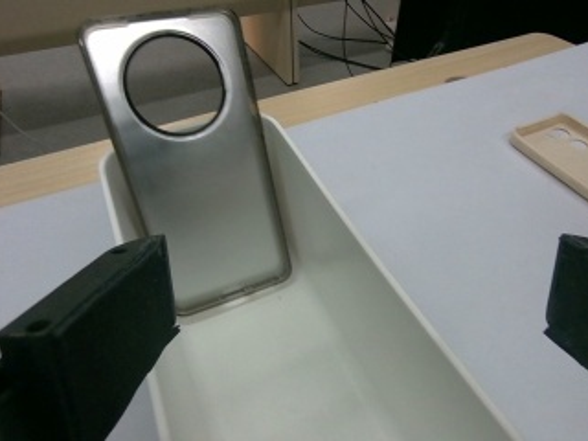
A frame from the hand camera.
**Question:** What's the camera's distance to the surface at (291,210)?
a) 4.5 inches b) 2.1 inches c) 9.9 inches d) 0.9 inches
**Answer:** c

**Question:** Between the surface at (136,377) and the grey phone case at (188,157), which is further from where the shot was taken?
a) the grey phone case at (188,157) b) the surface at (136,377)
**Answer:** a

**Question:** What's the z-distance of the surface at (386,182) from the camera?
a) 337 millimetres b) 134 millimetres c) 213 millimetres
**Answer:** a

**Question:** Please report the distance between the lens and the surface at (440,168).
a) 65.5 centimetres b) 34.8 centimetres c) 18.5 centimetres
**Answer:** b

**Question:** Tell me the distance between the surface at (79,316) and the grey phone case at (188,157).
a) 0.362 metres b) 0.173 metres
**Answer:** b

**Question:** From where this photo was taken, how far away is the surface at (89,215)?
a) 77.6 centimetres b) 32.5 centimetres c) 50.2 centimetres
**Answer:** b

